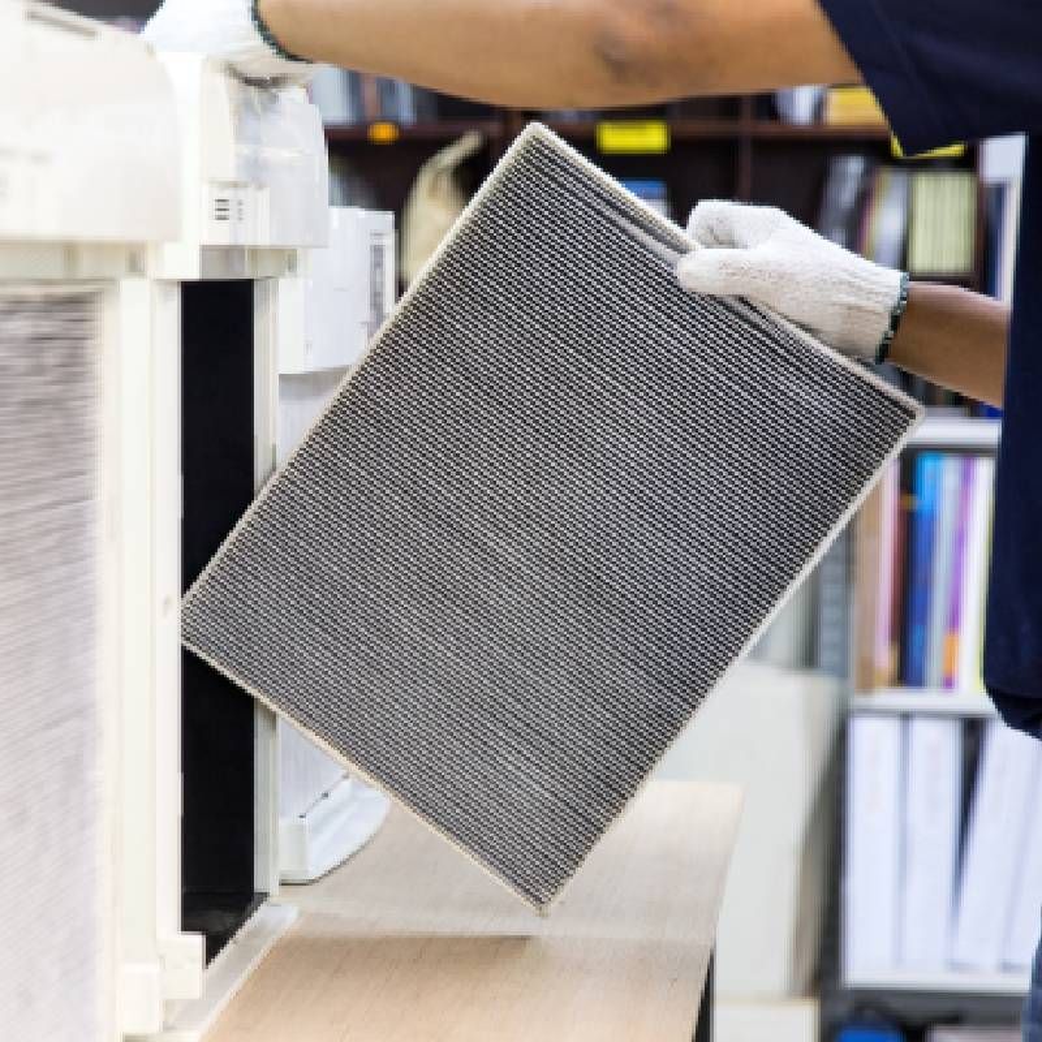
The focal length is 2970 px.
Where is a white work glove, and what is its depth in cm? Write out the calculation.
Location: (792, 274)
Endpoints: (689, 228), (896, 318)
Size in the image = sqrt((896 - 689)^2 + (318 - 228)^2) = 226 px
Actual size: about 13.4 cm
Distance = focal length * actual size / size in the image = 2970 * 13.4 / 226 = 176.1 cm
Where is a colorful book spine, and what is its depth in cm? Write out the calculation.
Location: (974, 578)
Endpoints: (969, 690), (985, 456)
Size in the image = sqrt((985 - 969)^2 + (690 - 456)^2) = 235 px
Actual size: about 26.8 cm
Distance = focal length * actual size / size in the image = 2970 * 26.8 / 235 = 338.7 cm
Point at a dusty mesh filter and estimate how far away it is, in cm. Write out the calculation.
Location: (541, 519)
Endpoints: (360, 769), (690, 244)
Size in the image = sqrt((690 - 360)^2 + (769 - 244)^2) = 620 px
Actual size: about 37.4 cm
Distance = focal length * actual size / size in the image = 2970 * 37.4 / 620 = 179.2 cm
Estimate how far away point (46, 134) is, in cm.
132.4
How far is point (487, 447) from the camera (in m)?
1.784
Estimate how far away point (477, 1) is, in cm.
163.4
